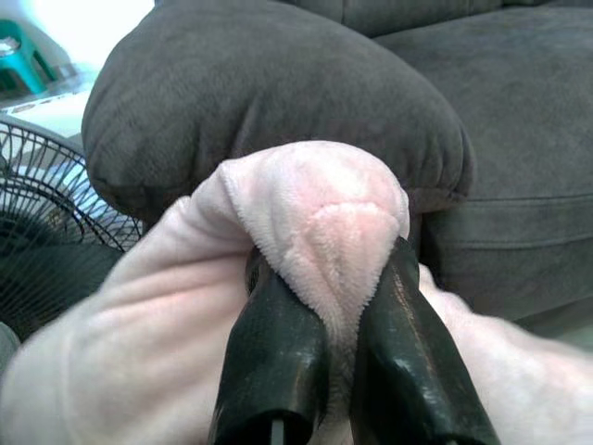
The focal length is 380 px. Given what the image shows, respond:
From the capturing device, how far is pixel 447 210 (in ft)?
1.008

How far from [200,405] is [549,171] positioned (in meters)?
0.342

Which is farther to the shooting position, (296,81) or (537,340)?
(296,81)

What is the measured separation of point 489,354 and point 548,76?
395 millimetres

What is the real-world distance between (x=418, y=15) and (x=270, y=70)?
0.602 meters

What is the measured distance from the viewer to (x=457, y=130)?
23.1 centimetres

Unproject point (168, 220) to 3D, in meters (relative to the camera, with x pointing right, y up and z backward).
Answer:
(-0.040, 0.000, -0.116)

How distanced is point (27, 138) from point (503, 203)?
41.8 centimetres

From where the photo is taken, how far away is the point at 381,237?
0.065 m

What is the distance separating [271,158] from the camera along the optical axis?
0.079m

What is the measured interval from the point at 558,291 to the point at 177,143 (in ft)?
1.257

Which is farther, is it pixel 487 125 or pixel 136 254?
pixel 487 125

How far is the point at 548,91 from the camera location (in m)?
0.373

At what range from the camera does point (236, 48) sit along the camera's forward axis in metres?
0.200

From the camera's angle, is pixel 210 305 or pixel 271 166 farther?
pixel 210 305

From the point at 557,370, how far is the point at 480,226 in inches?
8.44

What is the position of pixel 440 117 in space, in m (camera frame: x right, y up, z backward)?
(0.085, 0.061, -0.224)

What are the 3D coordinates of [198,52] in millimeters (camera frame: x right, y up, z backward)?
(-53, 89, -199)

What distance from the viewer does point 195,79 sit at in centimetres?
18.9

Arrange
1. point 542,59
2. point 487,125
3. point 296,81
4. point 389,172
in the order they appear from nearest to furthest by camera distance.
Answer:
point 389,172 → point 296,81 → point 487,125 → point 542,59

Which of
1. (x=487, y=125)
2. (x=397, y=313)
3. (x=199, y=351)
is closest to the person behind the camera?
(x=397, y=313)

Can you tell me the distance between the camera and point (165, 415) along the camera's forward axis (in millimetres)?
102

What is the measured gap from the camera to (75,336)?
11.5 cm
